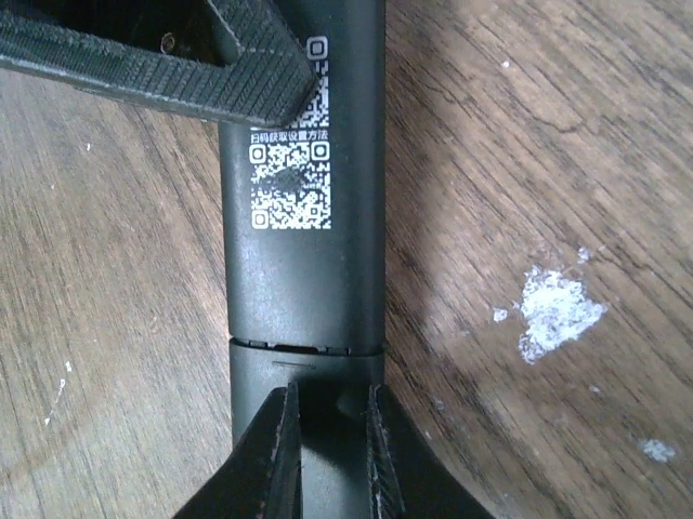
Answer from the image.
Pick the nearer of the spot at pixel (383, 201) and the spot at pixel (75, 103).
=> The spot at pixel (383, 201).
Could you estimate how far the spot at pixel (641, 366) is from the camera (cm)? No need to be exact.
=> 8 cm.
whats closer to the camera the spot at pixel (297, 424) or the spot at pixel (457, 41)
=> The spot at pixel (297, 424).
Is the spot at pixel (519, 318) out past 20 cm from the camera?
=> No.
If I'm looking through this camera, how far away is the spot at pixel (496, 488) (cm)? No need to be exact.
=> 10 cm.
